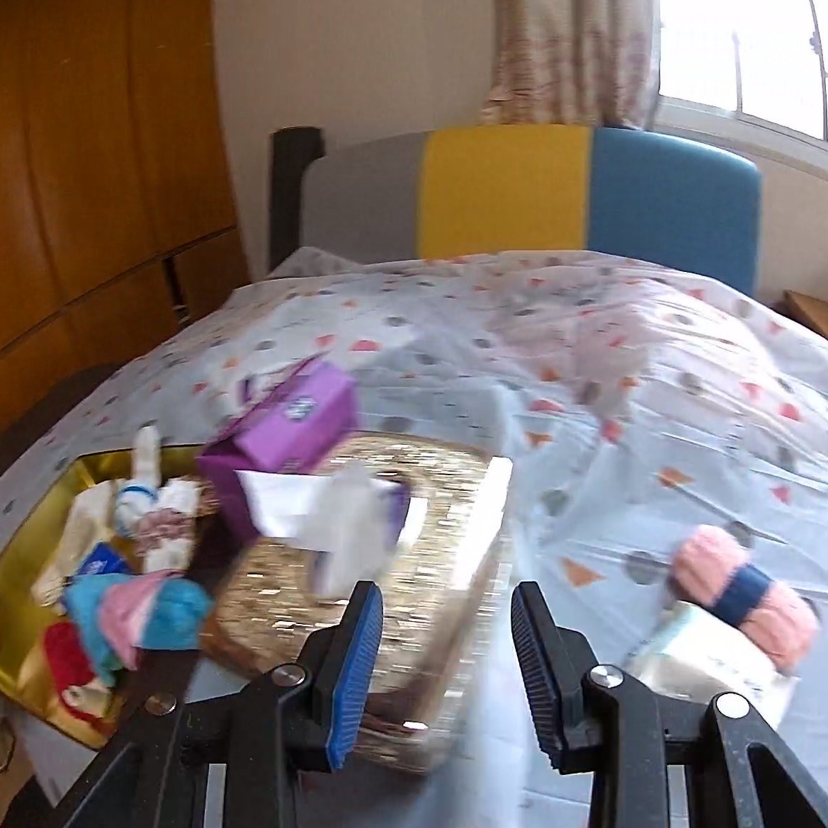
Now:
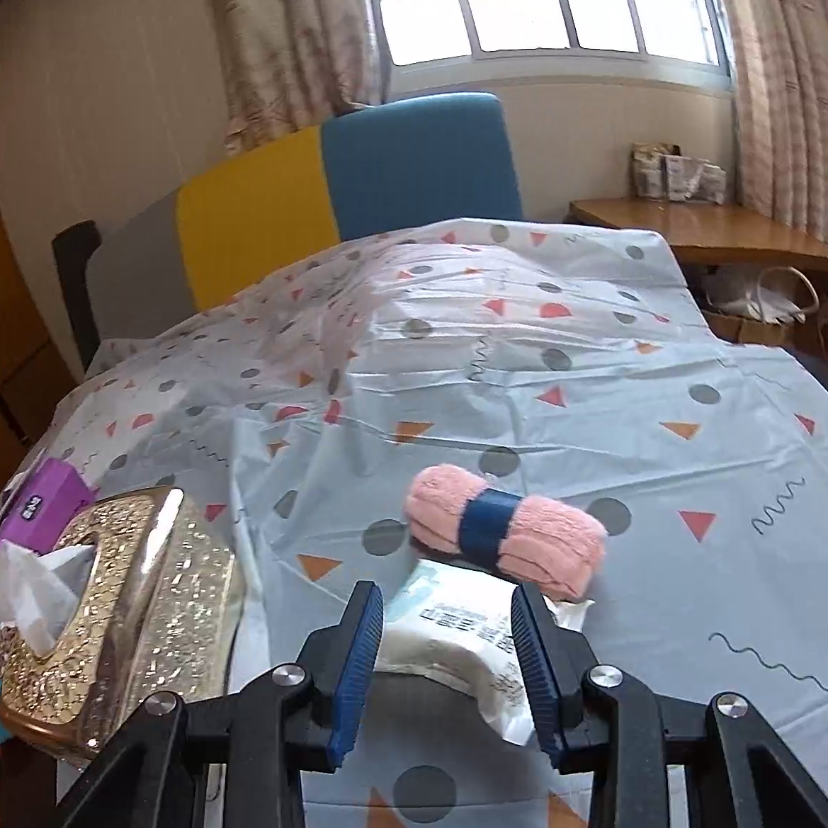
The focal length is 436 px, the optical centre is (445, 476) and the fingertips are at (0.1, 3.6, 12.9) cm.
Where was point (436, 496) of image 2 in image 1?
[715, 554]
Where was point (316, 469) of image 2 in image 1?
[590, 481]
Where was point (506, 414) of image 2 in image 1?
[748, 495]
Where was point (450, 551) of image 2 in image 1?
[706, 602]
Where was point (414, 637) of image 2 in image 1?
[698, 673]
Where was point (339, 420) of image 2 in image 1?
[617, 442]
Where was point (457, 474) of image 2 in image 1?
[728, 540]
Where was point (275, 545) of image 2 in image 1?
[540, 539]
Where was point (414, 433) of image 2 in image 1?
[676, 481]
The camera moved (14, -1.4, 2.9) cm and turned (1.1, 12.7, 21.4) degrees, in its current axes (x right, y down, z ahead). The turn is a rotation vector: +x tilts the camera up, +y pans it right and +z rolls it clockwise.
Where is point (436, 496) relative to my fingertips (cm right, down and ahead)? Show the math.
Same point in image 1: (715, 554)
Lens distortion: too large to triangulate
Depth by eye ≈ 26.7 cm
Right of the camera = (x − centre x) × depth ÷ focal length = (436 − 445) × 26.7 ÷ 436 = -0.6 cm
Down from the camera = (y − centre y) × depth ÷ focal length = (496 − 476) × 26.7 ÷ 436 = 1.2 cm
Offset = (right, down, depth) − fingertips = (-0.6, 1.2, 26.7) − (0.1, 3.6, 12.9) = (-0.7, -2.4, 13.8) cm
Would closing now pinch that exact spot? no
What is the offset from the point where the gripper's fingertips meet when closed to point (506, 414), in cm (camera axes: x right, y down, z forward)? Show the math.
Same point in image 1: (748, 495)
Lens distortion: too large to triangulate
Depth by eye ≈ 36.1 cm
Right of the camera ≈ 5.2 cm
Down from the camera ≈ -5.2 cm
Offset = (right, down, depth) − fingertips = (5.2, -5.2, 36.1) − (0.1, 3.6, 12.9) = (5.1, -8.8, 23.2) cm
Would closing now pinch that exact spot? no
